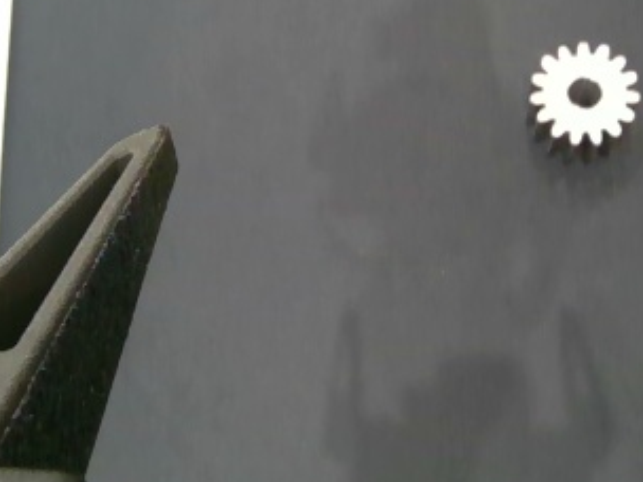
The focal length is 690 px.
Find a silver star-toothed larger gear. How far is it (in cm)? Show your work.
Location: (584, 96)
Edges: (531, 95), (637, 95)
Size in the image = 637 − 531 = 106 px
True size ≈ 4.9 cm
Depth = focal length × true size ÷ size in the image = 690 × 4.9 ÷ 106 = 31.9 cm
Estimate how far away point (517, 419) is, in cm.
32.6
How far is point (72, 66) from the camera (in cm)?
39.5
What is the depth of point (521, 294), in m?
0.34
